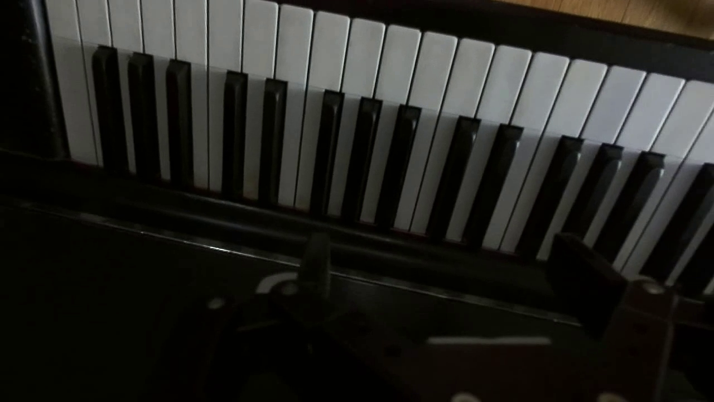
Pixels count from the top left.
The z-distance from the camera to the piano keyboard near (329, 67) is 28 cm.
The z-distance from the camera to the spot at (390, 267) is 31 cm.
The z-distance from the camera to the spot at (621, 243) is 30 cm.
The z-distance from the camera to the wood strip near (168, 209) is 31 cm.
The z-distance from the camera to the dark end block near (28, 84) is 30 cm.
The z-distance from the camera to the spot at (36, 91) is 30 cm.
